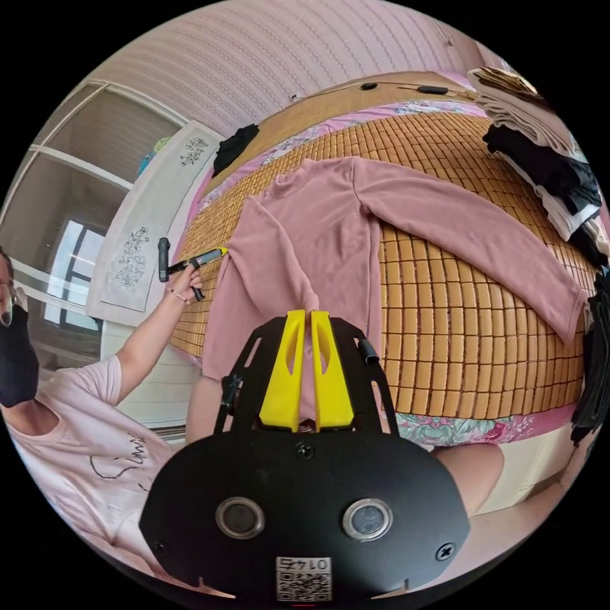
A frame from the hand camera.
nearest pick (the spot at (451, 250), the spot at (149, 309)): The spot at (451, 250)
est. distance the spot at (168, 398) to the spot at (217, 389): 1093 millimetres
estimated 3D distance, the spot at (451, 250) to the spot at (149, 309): 1393 millimetres
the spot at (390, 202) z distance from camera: 260 millimetres
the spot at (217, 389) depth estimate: 447 millimetres
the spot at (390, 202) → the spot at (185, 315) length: 764 millimetres
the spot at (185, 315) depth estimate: 622 millimetres
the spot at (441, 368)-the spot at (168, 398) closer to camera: The spot at (441, 368)
